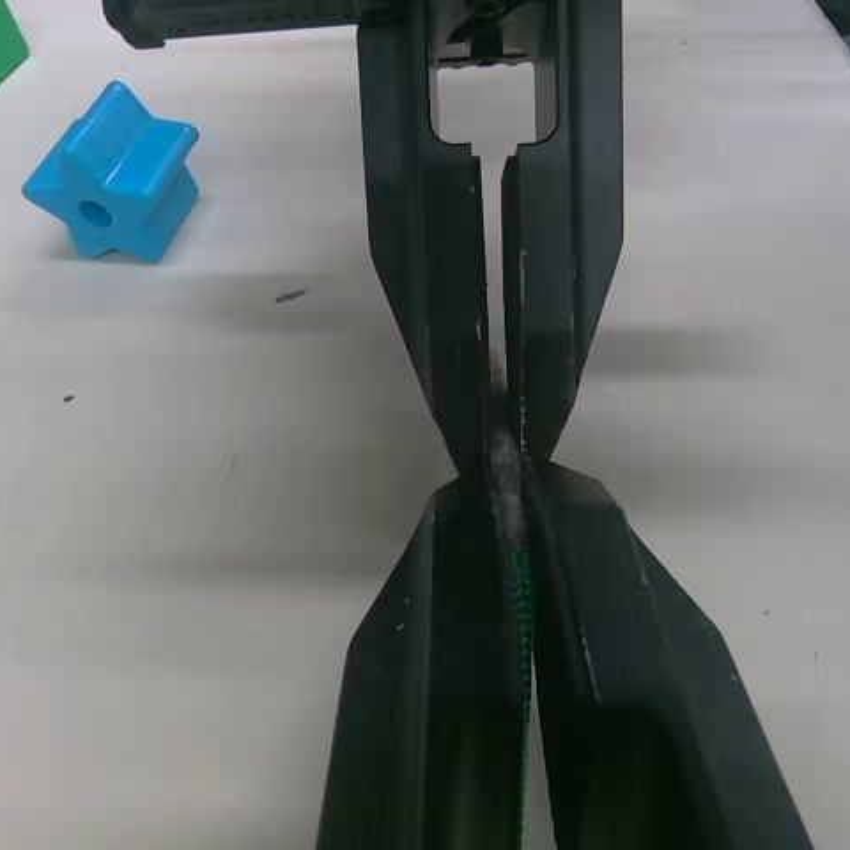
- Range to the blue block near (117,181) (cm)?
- 15.2 centimetres
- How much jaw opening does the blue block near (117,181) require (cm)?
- 3.1 centimetres
